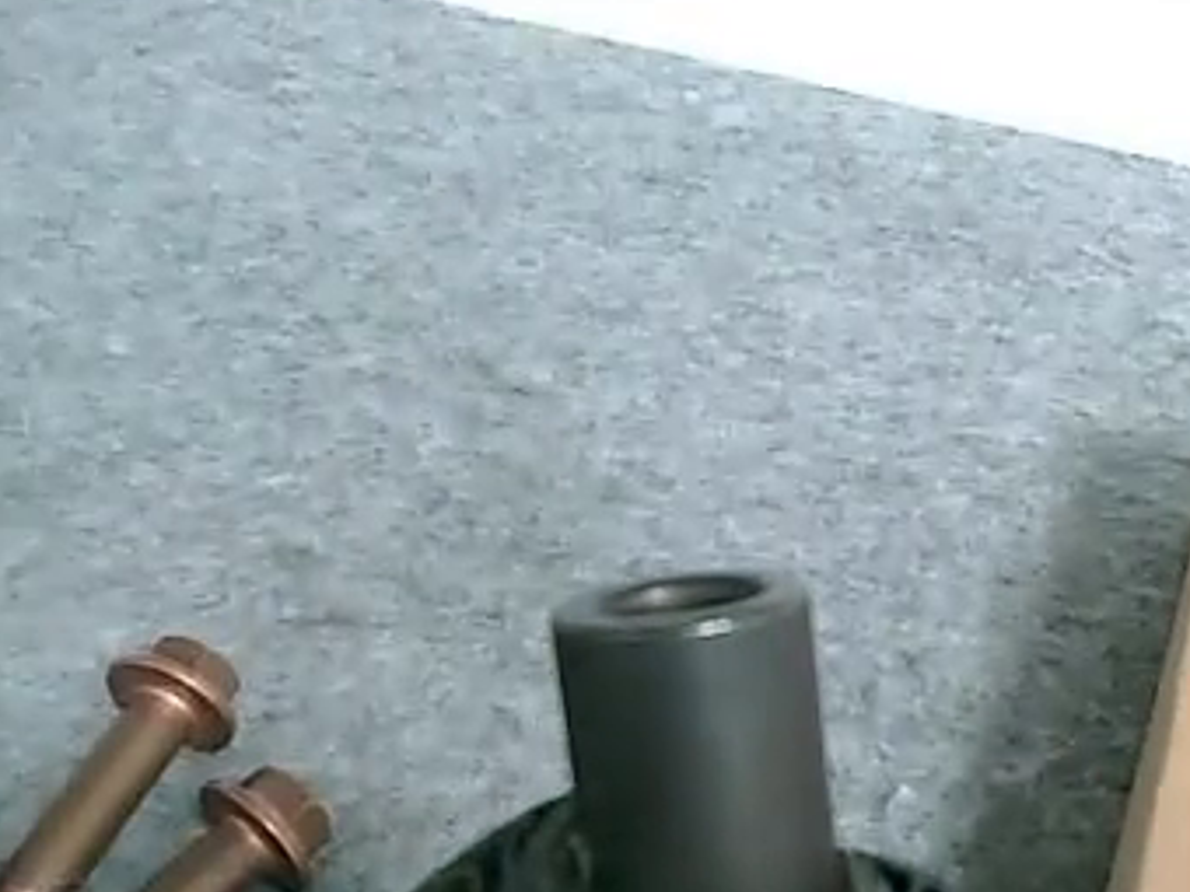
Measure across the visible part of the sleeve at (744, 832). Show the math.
True size ≈ 1.7 cm
Endpoints: (589, 852), (832, 822)
Size in pixels = √((832 - 589)² + (852 - 822)²) = 245 px
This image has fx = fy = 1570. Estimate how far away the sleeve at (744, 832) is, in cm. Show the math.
Depth = focal length × true size / size in pixels = 1570 × 1.7 / 245 = 10.9 cm
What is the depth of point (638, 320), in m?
0.348
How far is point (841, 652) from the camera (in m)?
0.279
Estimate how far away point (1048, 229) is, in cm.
40.2
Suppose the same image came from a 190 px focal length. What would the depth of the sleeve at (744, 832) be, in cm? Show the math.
Depth = focal length × true size / size in pixels = 190 × 1.7 / 245 = 1.3 cm
